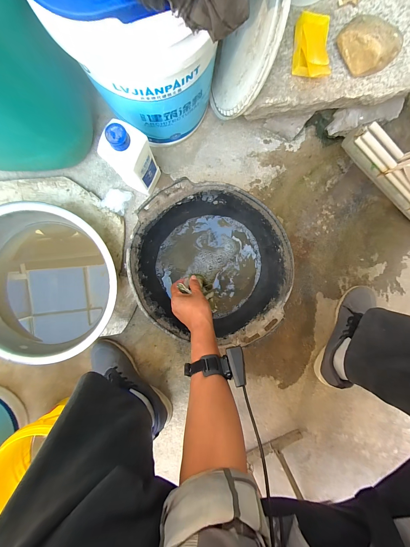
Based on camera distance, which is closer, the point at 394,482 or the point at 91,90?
the point at 394,482

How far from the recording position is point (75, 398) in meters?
0.416

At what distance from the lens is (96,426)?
0.368 metres

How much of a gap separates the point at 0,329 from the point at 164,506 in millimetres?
606

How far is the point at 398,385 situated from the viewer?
0.416m

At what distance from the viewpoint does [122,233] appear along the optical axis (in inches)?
24.75

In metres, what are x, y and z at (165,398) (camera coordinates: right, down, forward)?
(-0.118, 0.370, 0.643)

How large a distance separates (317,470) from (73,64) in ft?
3.785

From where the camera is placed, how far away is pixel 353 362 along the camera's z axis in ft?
1.706

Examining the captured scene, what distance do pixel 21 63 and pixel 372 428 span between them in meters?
1.162

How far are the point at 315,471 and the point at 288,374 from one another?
303mm

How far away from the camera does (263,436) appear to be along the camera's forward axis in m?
0.680

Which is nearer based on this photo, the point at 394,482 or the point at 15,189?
the point at 394,482

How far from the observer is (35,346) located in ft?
1.869

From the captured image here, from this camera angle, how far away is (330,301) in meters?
0.676

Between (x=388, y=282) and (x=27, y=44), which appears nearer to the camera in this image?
(x=27, y=44)

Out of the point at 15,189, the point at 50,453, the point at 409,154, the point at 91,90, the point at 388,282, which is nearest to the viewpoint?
the point at 50,453

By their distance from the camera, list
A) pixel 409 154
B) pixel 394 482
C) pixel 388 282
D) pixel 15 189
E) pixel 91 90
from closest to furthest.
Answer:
pixel 394 482 < pixel 91 90 < pixel 409 154 < pixel 15 189 < pixel 388 282

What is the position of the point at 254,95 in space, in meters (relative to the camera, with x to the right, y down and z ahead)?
(0.102, -0.367, 0.447)

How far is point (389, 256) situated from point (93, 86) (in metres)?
0.868

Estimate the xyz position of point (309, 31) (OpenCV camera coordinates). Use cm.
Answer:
(21.6, -49.9, 44.9)

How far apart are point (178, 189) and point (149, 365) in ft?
1.717

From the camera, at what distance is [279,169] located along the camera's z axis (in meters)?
0.647
